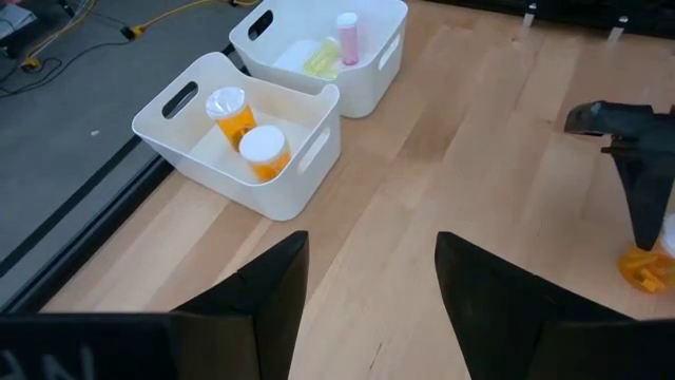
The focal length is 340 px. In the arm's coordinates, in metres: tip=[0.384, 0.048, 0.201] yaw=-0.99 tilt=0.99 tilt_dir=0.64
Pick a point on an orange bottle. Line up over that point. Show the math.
Orange bottle: at (645, 267)
Where the gripper would land: (378, 369)
Offset right in the picture ≈ 0.218 m
Offset up in the picture ≈ 0.062 m
Picture right, in the arm's axes = (cos(yaw), sin(yaw)) = (cos(-0.99), sin(-0.99)) = (0.549, -0.836)
Picture up, in the arm's axes = (-sin(yaw), cos(yaw)) = (0.836, 0.549)
Move = offset right × picture right + offset up × picture up = 0.218 × (0.549, -0.836) + 0.062 × (0.836, 0.549) = (0.172, -0.148) m
Goal = tip + move = (0.384, 0.048) + (0.172, -0.148) = (0.556, -0.100) m
Distance to move = √(0.172² + (-0.148)²) = 0.227 m
Lined up before moving (within 0.02 m)? 0.227 ≥ 0.02, so no
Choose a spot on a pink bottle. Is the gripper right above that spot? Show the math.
Pink bottle: at (348, 19)
Where the gripper would land: (378, 369)
Offset right in the picture ≈ -0.009 m
Offset up in the picture ≈ 0.389 m
Picture right, in the arm's axes = (cos(yaw), sin(yaw)) = (cos(-0.99), sin(-0.99)) = (0.549, -0.836)
Picture up, in the arm's axes = (-sin(yaw), cos(yaw)) = (0.836, 0.549)
Move = offset right × picture right + offset up × picture up = -0.009 × (0.549, -0.836) + 0.389 × (0.836, 0.549) = (0.320, 0.221) m
Goal = tip + move = (0.384, 0.048) + (0.320, 0.221) = (0.704, 0.269) m
Distance to move = √(0.320² + 0.221²) = 0.389 m
Lined up (within 0.02 m)? 0.389 ≥ 0.02, so no
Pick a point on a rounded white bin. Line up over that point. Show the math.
Rounded white bin: at (184, 135)
Where the gripper would land: (378, 369)
Offset right in the picture ≈ -0.216 m
Offset up in the picture ≈ 0.253 m
Picture right, in the arm's axes = (cos(yaw), sin(yaw)) = (cos(-0.99), sin(-0.99)) = (0.549, -0.836)
Picture up, in the arm's axes = (-sin(yaw), cos(yaw)) = (0.836, 0.549)
Move = offset right × picture right + offset up × picture up = -0.216 × (0.549, -0.836) + 0.253 × (0.836, 0.549) = (0.093, 0.319) m
Goal = tip + move = (0.384, 0.048) + (0.093, 0.319) = (0.477, 0.367) m
Distance to move = √(0.093² + 0.319²) = 0.332 m
Lined up before moving (within 0.02 m)? 0.332 ≥ 0.02, so no
